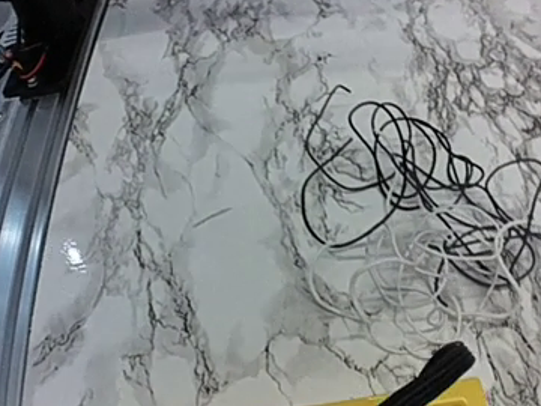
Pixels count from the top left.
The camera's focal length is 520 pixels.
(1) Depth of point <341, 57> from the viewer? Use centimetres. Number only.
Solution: 44.2
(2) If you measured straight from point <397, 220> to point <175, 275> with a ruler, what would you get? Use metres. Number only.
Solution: 0.149
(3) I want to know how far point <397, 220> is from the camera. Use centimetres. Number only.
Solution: 33.5
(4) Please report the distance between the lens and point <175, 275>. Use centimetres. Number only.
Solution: 32.1
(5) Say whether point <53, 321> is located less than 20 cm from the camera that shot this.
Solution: No
